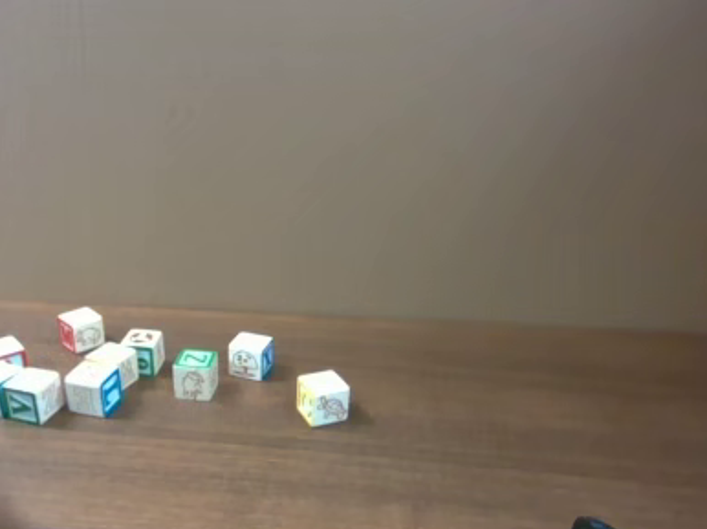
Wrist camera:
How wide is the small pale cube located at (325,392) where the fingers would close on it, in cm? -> Approx. 3.9cm
